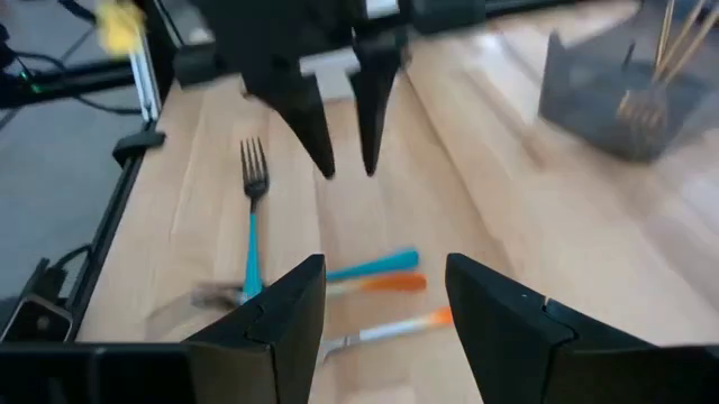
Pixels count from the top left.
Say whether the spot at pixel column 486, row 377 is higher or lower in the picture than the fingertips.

In the picture, the spot at pixel column 486, row 377 appears lower than the fingertips.

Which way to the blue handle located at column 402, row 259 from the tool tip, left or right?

Going by the photo, right.

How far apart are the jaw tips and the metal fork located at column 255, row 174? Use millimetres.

290 mm, roughly.

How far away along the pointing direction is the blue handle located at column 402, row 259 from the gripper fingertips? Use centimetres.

About 15.5 cm along the axis.

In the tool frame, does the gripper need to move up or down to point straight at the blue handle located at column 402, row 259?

You'd move down.

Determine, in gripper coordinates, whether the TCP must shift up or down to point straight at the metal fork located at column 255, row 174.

It's down in the gripper's frame.

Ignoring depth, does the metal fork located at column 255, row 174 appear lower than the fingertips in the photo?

No.

